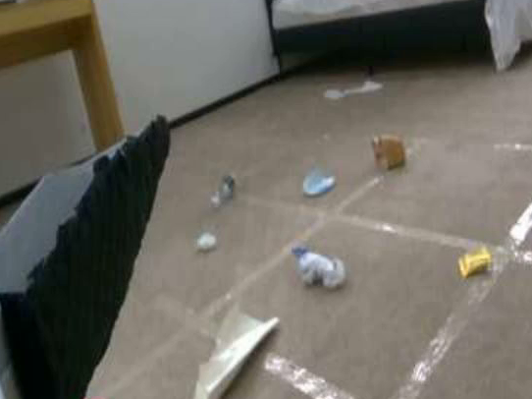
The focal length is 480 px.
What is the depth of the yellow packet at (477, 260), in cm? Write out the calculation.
True size: about 8.3 cm
Endpoints: (458, 269), (491, 255)
Size in the image = sqrt((491 - 458)^2 + (269 - 255)^2) = 36 px
Depth = focal length * true size / size in the image = 480 * 8.3 / 36 = 110.7 cm
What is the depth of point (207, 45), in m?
3.616
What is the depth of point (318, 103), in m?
3.114
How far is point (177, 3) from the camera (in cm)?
342.3
